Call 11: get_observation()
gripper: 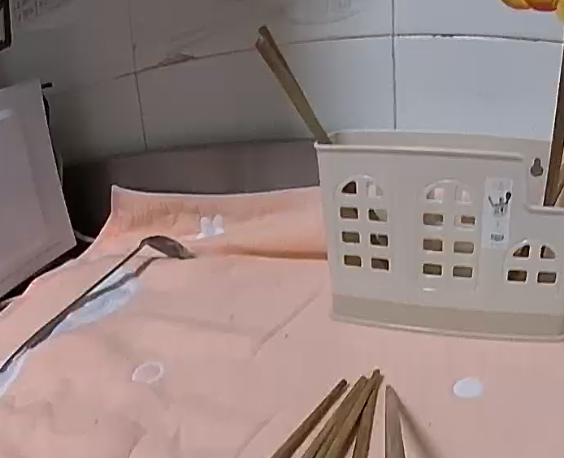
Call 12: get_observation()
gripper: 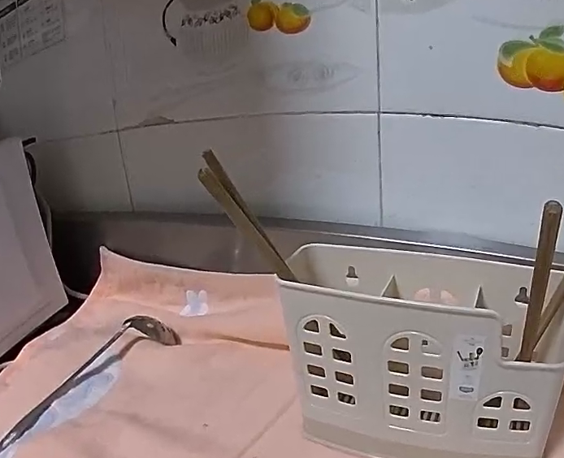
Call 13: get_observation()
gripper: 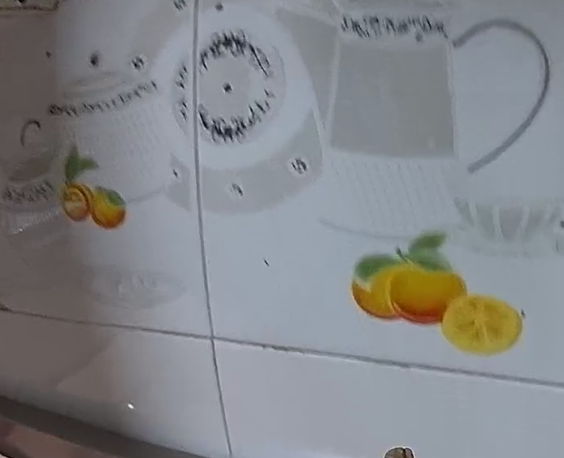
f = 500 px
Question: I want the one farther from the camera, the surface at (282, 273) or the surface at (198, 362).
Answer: surface at (198, 362)

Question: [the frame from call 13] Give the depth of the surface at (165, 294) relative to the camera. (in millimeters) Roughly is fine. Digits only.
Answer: 342

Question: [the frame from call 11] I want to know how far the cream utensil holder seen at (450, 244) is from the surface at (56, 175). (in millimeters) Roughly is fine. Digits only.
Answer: 517

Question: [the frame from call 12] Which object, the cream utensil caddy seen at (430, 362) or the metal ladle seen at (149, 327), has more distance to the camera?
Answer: metal ladle

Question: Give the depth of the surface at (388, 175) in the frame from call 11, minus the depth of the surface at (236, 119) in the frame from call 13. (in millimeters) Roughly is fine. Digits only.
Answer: 47

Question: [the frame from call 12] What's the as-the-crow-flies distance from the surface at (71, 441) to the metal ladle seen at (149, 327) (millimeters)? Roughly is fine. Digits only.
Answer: 156

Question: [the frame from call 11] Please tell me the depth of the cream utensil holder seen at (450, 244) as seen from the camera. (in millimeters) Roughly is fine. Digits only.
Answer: 334

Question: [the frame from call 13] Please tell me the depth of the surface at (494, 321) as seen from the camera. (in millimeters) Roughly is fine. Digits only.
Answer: 256

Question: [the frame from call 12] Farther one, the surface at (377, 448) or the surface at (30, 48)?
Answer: surface at (30, 48)

